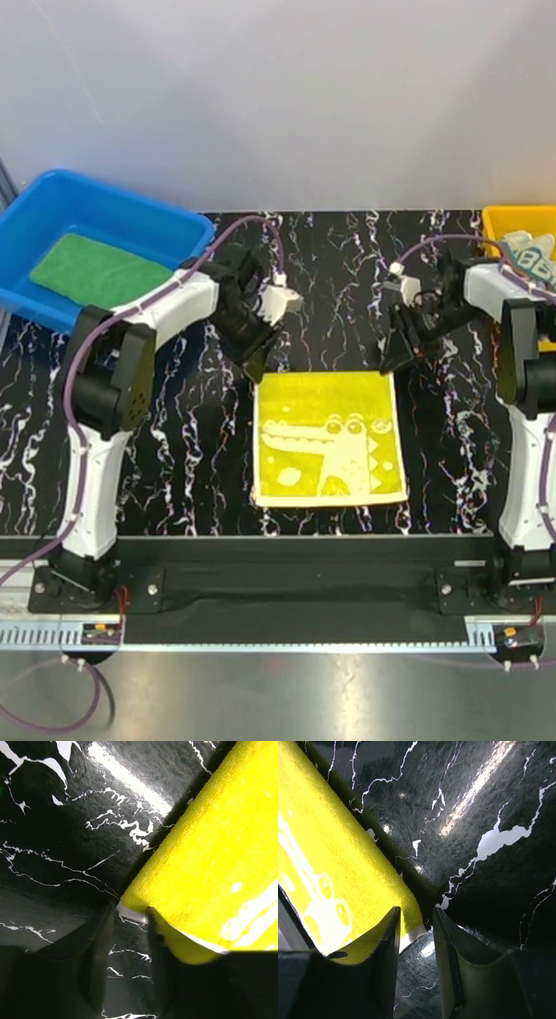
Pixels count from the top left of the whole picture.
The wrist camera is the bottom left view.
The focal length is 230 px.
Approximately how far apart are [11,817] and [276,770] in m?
0.15

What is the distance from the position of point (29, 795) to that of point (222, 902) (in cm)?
14.4

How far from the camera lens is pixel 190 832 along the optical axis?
0.14 meters

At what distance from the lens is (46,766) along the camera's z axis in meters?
0.10

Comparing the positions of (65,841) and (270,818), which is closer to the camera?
(65,841)

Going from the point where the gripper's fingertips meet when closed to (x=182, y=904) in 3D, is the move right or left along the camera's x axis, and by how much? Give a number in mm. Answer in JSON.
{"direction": "right", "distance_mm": 37}

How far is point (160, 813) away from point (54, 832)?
60 mm

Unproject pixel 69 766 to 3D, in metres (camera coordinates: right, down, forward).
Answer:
(-0.033, -0.053, 0.105)

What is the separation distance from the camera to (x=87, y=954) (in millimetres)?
70

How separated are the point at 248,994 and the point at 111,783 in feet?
0.36

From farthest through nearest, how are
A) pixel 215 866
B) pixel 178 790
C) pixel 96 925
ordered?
pixel 215 866, pixel 178 790, pixel 96 925

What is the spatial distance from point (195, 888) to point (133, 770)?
84 mm

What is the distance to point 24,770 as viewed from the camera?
100 mm

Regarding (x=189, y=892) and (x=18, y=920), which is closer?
(x=18, y=920)

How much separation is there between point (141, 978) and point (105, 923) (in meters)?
0.11

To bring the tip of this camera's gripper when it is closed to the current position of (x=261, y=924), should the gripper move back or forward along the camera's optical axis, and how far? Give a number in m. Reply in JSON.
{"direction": "forward", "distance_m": 0.054}

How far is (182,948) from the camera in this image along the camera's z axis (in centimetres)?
7.8

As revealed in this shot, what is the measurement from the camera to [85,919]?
149mm

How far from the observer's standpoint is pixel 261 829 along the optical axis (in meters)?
0.15

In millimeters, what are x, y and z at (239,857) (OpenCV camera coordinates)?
(68, -15, 155)

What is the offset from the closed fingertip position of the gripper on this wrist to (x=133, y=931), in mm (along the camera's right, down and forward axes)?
(3, 18, 19)

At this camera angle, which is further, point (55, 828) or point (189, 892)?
point (189, 892)

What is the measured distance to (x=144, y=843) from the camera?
13.7cm

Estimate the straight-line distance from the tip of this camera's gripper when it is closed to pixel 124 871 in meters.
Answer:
0.03

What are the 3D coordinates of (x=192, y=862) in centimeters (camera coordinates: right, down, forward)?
(3.4, -1.1, 14.5)

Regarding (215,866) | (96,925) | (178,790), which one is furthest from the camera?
(215,866)

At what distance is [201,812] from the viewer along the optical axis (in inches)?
5.20
